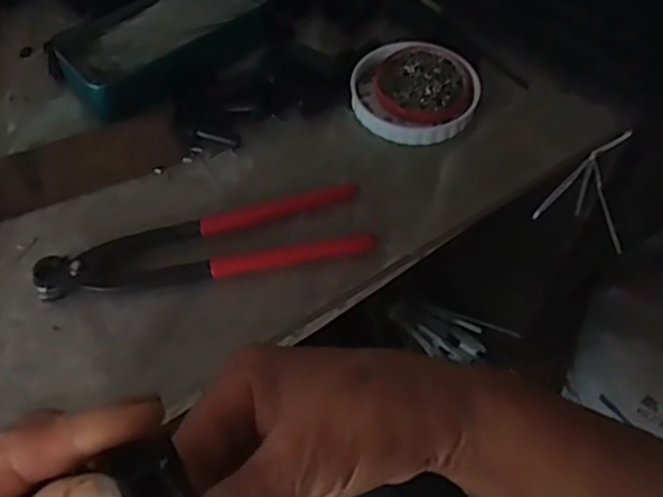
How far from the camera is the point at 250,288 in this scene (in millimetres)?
399

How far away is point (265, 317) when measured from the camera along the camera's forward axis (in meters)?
0.39

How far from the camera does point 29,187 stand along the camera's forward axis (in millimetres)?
437

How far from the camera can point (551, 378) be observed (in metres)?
1.15

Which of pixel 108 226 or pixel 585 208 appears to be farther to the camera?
pixel 585 208

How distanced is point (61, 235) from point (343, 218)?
180mm

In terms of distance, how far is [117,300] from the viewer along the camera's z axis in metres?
0.39

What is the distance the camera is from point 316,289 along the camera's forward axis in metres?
0.40

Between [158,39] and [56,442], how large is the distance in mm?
363

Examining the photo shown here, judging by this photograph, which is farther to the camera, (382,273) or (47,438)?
(382,273)

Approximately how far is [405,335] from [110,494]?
1.09 m

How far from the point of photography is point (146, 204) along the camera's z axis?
44.6 cm

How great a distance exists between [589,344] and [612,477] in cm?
86.3

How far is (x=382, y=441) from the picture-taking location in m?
0.25

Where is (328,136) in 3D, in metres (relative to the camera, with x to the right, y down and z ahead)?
(-0.002, -0.080, 0.483)

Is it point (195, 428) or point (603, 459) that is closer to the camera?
point (195, 428)

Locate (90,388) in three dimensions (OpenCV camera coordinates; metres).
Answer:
(-0.131, 0.077, 0.367)

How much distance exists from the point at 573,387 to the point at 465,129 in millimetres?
784

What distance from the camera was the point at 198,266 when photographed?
1.319 ft

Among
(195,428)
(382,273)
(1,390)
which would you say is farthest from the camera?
(382,273)

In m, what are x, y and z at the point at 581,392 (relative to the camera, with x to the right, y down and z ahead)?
(0.407, 0.234, 1.119)

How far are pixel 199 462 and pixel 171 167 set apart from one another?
263mm

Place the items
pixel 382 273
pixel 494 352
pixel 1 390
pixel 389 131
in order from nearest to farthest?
pixel 1 390 < pixel 382 273 < pixel 389 131 < pixel 494 352
